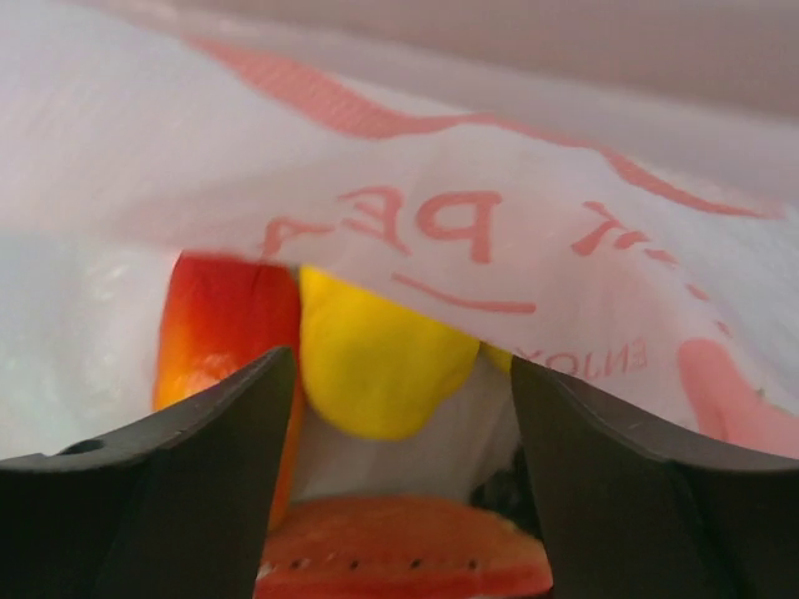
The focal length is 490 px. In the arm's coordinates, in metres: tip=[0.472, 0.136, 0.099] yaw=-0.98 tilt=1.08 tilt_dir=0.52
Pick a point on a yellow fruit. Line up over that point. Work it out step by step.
Yellow fruit: at (375, 356)
Going straight down, the gripper lands at: (390, 364)
Gap right in the image ≈ -0.006 m
Gap up in the image ≈ 0.003 m
Image right, in the arm's axes = (cos(yaw), sin(yaw)) = (cos(-0.98), sin(-0.98)) = (0.557, -0.830)
Image up, in the arm's axes = (-sin(yaw), cos(yaw)) = (0.830, 0.557)
Move = gap right * image right + gap up * image up = -0.006 * (0.557, -0.830) + 0.003 * (0.830, 0.557) = (-0.001, 0.007) m
Goal = tip + move = (0.472, 0.136) + (-0.001, 0.007) = (0.471, 0.143) m
Length of the move = sqrt((-0.001)^2 + 0.007^2) = 0.007 m
Lined up before the move (within 0.02 m)? 0.007 < 0.02, so yes
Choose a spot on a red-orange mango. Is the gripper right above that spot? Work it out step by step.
Red-orange mango: at (219, 325)
Going straight down, the gripper lands at: (390, 364)
Gap right in the image ≈ -0.063 m
Gap up in the image ≈ 0.013 m
Image right, in the arm's axes = (cos(yaw), sin(yaw)) = (cos(-0.98), sin(-0.98)) = (0.557, -0.830)
Image up, in the arm's axes = (-sin(yaw), cos(yaw)) = (0.830, 0.557)
Move = gap right * image right + gap up * image up = -0.063 * (0.557, -0.830) + 0.013 * (0.830, 0.557) = (-0.024, 0.060) m
Goal = tip + move = (0.472, 0.136) + (-0.024, 0.060) = (0.448, 0.196) m
Length of the move = sqrt((-0.024)^2 + 0.060^2) = 0.065 m
Lined up (within 0.02 m)? 0.065 >= 0.02, so no
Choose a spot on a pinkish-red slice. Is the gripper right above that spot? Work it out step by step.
Pinkish-red slice: at (406, 562)
Going straight down, the gripper lands at: (390, 364)
Gap right in the image ≈ 0.006 m
Gap up in the image ≈ -0.069 m
Image right, in the arm's axes = (cos(yaw), sin(yaw)) = (cos(-0.98), sin(-0.98)) = (0.557, -0.830)
Image up, in the arm's axes = (-sin(yaw), cos(yaw)) = (0.830, 0.557)
Move = gap right * image right + gap up * image up = 0.006 * (0.557, -0.830) + (-0.069) * (0.830, 0.557) = (-0.054, -0.043) m
Goal = tip + move = (0.472, 0.136) + (-0.054, -0.043) = (0.418, 0.093) m
Length of the move = sqrt((-0.054)^2 + (-0.043)^2) = 0.069 m
Lined up (within 0.02 m)? 0.069 >= 0.02, so no
